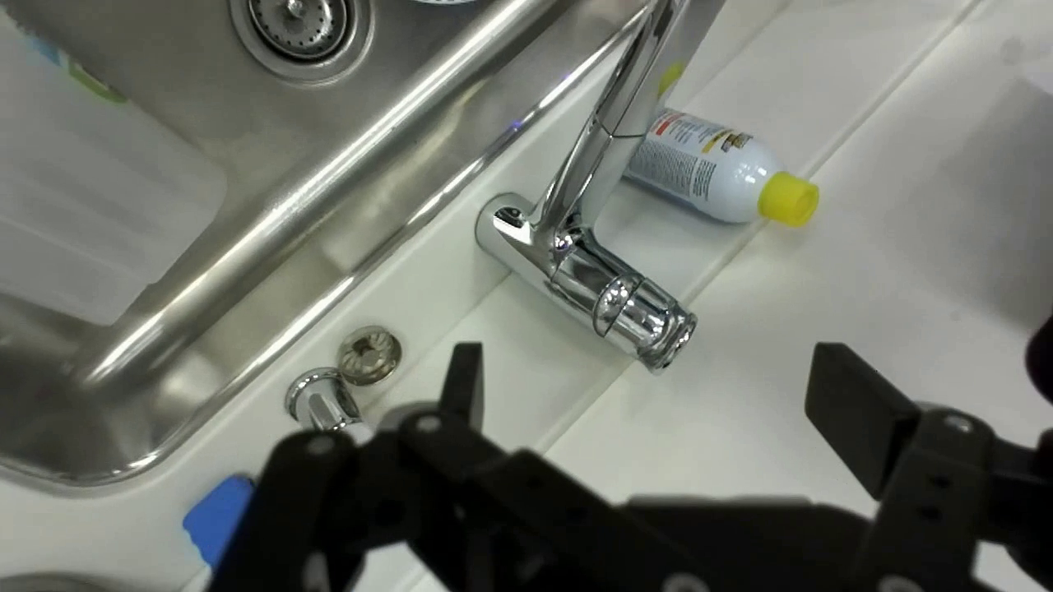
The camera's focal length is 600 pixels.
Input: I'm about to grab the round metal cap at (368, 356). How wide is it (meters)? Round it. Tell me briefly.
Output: Roughly 0.05 m.
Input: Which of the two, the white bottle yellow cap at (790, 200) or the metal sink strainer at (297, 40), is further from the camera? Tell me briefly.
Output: Looks like the metal sink strainer.
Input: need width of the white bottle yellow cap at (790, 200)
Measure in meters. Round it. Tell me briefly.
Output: Looks like 0.04 m.
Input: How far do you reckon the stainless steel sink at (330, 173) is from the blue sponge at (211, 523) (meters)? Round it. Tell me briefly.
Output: Approximately 0.30 m.
